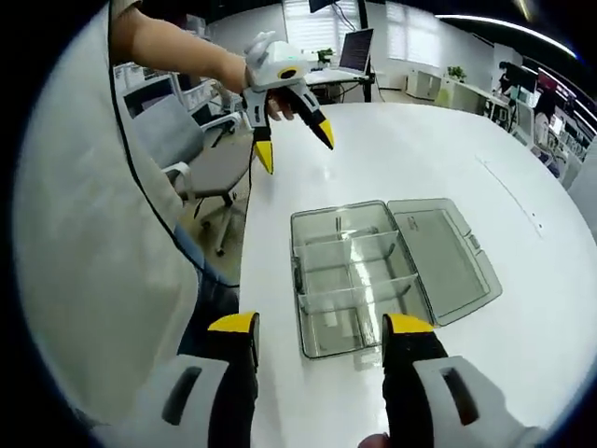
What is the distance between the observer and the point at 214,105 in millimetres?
2413

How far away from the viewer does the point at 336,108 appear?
633 millimetres

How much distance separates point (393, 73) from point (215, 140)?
12.879ft

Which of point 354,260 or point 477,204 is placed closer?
point 354,260

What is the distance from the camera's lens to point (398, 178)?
0.332 meters

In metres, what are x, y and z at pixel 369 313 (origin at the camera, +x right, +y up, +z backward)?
(0.061, -0.094, -0.193)

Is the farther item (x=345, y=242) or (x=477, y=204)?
(x=477, y=204)

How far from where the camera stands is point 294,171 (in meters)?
0.376

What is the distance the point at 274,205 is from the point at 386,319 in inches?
10.31

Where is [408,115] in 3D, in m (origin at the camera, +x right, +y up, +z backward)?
(0.341, 0.402, -0.568)

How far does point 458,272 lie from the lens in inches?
7.74

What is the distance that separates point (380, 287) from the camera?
0.167m

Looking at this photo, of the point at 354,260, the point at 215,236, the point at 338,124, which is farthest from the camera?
the point at 215,236

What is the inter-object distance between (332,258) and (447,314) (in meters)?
0.145

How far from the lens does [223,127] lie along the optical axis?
2722mm

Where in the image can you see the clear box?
(359, 275)

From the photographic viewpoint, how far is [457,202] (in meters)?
0.281

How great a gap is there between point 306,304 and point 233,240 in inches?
46.45
